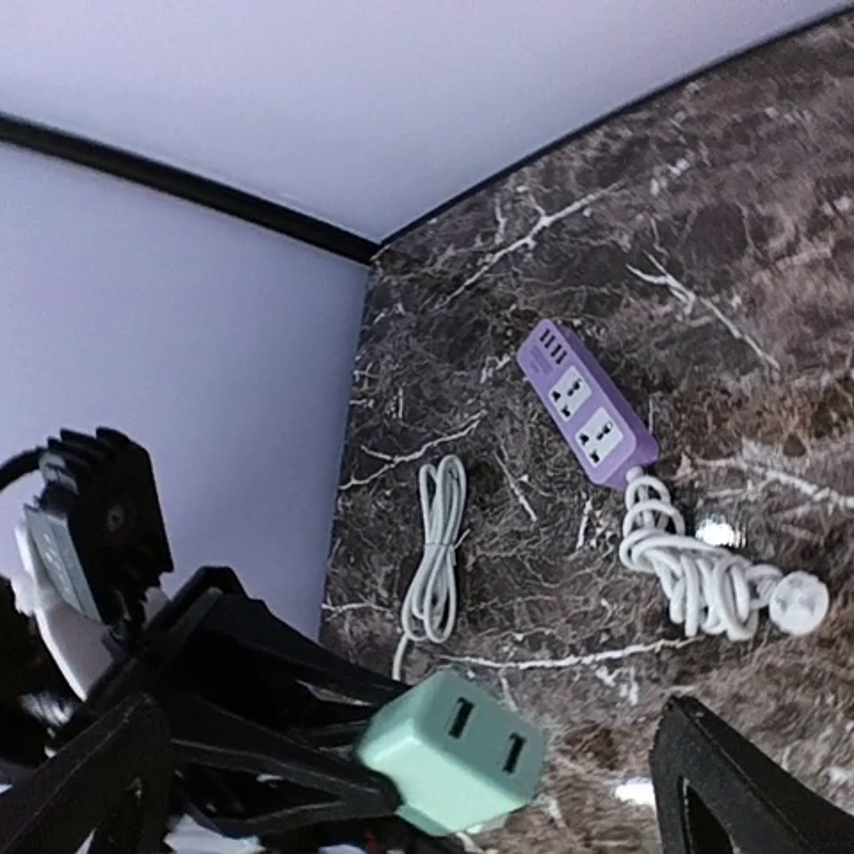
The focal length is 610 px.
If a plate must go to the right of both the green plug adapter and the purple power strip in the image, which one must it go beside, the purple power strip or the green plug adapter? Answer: The purple power strip
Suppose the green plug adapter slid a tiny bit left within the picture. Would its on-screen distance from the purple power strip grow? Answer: Yes
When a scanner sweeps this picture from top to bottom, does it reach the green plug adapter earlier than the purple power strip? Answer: No
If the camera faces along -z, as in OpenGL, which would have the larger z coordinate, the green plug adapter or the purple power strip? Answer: The green plug adapter
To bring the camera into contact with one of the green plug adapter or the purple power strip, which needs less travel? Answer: The green plug adapter
